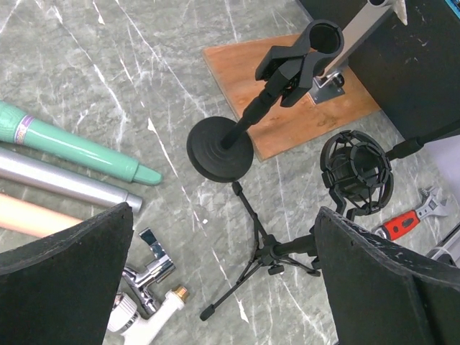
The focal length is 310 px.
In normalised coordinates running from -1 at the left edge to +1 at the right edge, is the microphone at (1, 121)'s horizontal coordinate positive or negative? negative
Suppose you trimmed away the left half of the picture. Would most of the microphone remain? no
